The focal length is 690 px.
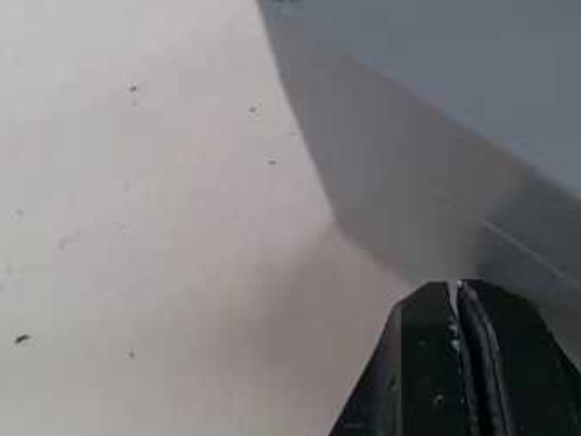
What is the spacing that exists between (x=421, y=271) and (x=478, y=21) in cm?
3.8

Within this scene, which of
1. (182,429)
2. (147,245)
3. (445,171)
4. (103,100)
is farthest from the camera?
(103,100)

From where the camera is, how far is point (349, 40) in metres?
0.080

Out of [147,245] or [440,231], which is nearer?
[440,231]

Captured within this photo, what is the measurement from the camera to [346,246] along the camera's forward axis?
4.96 inches

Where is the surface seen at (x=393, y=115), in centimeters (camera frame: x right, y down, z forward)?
(1.2, -1.2, 8.1)

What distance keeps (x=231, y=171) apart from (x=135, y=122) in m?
0.029

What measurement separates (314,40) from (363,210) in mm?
30

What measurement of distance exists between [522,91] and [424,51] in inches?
0.48

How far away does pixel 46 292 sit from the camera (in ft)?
0.451

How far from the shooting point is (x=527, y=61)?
0.076 meters

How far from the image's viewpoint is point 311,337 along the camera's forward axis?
0.117 metres

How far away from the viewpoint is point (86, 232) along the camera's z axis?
14.3 cm

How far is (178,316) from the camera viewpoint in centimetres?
12.7

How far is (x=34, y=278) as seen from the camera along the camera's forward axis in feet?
0.459

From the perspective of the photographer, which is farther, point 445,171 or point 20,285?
point 20,285

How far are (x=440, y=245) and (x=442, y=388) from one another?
0.085 ft

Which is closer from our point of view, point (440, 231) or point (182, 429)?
point (440, 231)

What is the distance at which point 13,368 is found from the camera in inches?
5.08

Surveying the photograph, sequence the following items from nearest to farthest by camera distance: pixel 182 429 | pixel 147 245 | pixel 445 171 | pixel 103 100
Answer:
pixel 445 171
pixel 182 429
pixel 147 245
pixel 103 100

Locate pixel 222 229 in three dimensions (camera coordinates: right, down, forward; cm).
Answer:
(-1.3, 0.2, 13.5)

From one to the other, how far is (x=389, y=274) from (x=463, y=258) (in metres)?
0.033

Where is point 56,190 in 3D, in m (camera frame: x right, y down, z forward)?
(-0.048, -0.006, 0.152)
